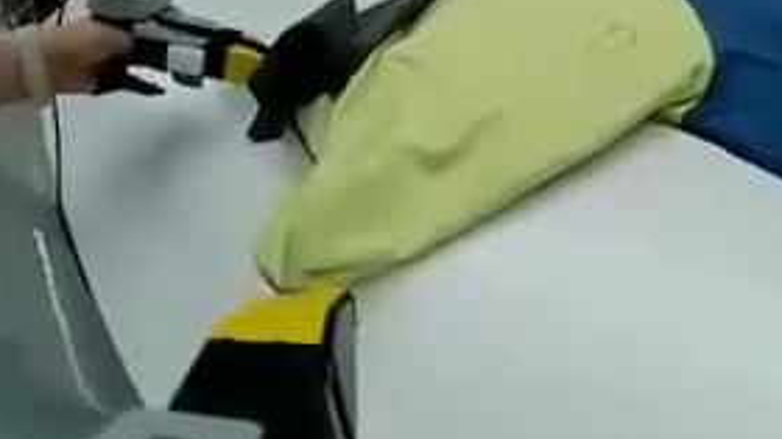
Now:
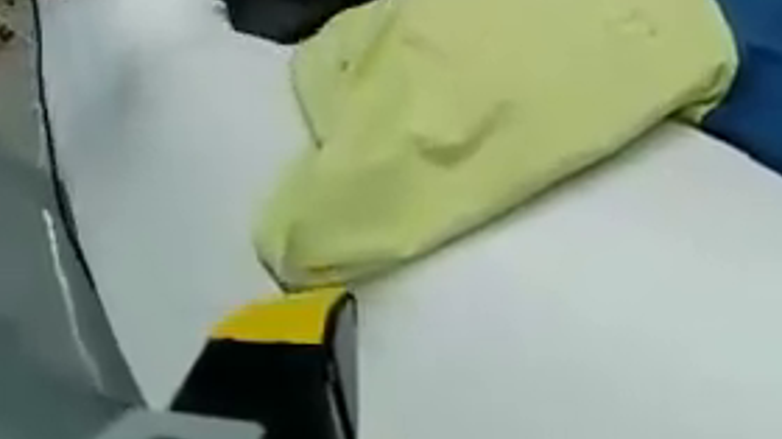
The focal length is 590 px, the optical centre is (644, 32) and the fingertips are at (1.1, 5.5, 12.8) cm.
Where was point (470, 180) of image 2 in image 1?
[460, 185]
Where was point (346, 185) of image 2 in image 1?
[341, 193]
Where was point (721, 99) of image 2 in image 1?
[699, 99]
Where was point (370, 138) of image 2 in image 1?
[363, 150]
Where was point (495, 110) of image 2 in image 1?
[483, 119]
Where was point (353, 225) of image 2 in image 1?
[349, 230]
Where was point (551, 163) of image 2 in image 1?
[538, 166]
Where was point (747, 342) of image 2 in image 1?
[734, 329]
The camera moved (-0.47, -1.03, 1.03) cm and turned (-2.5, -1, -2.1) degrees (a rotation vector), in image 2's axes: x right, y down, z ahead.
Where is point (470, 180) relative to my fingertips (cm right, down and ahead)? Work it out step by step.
Same point in image 1: (460, 185)
Lens distortion: small
Corrected for the turn = (460, 185) rotated by (2.5, 1, 2.1) degrees = (468, 151)
Parallax in y = 151 - 180 = -29 px
Pixels from centre = 151 - 32 = 119 px
Depth = (focal length * move down - pixels from centre * move ahead) / parallax = (590 * (-1.03) - 119 * 1.03) / (-29) = (-607.7 - 122.57) / (-29) = -730.27 / (-29) = 25.2 cm
Right of the camera ≈ -7.8 cm
Down from the camera ≈ 6.7 cm
From the fingertips = (right, down, depth) - fingertips = (-7.8, 6.7, 25.2) - (1.1, 5.5, 12.8) = (-8.9, 1.2, 12.4) cm
Between the fingers? no
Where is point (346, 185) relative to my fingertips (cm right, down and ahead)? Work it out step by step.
Same point in image 1: (341, 193)
Lens distortion: noticeable, but triangulation still works here
Corrected for the turn = (341, 193) rotated by (2.5, 1, 2.1) degrees = (352, 154)
Parallax in y = 154 - 185 = -31 px
Pixels from centre = 154 - 32 = 122 px
Depth = (focal length * move down - pixels from centre * move ahead) / parallax = (590 * (-1.03) - 122 * 1.03) / (-31) = (-607.7 - 125.66) / (-31) = -733.36 / (-31) = 23.7 cm
Right of the camera ≈ -13.5 cm
Down from the camera ≈ 6.9 cm
From the fingertips = (right, down, depth) - fingertips = (-13.5, 6.9, 23.7) - (1.1, 5.5, 12.8) = (-14.6, 1.4, 10.9) cm
Between the fingers? no
